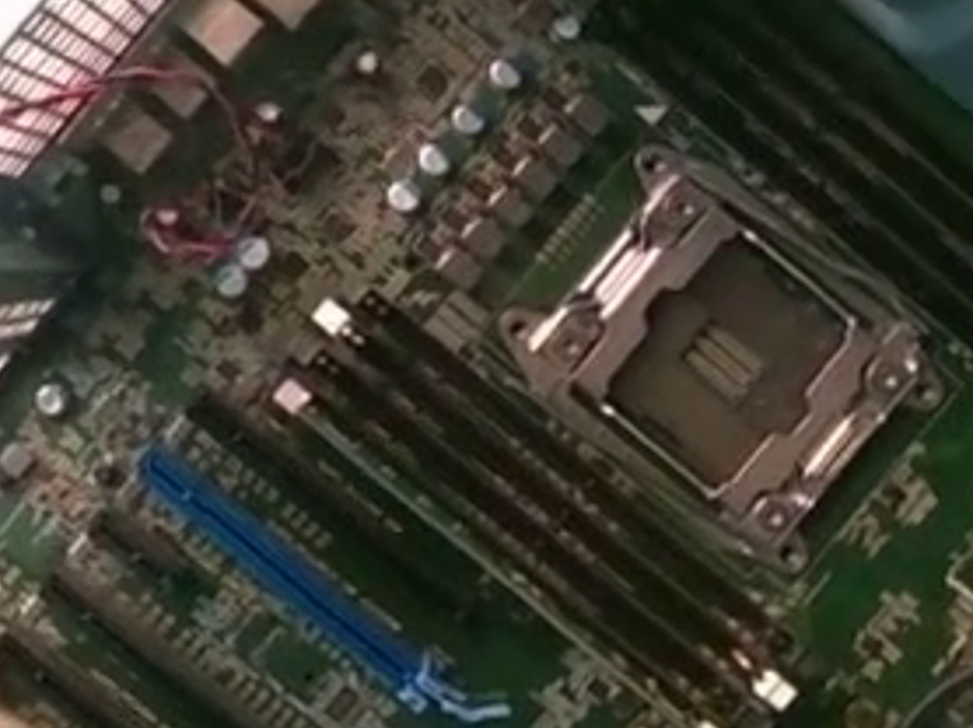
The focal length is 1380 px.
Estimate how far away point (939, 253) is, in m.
0.36
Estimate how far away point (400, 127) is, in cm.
36.4
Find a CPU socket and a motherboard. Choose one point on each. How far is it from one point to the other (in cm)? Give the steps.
CPU socket: pixel (747, 365), depth ≈ 36.3 cm
Motherboard: pixel (575, 386), depth ≈ 36.0 cm
Difference in the image plane ≈ 4.6 cm
Depth difference = 36.3 - 36.0 = 0.3 cm
Straight-line distance = √(difference in the image plane² + depth difference²) = √(4.6² + 0.3²) = 4.6 cm
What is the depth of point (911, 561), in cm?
36.6
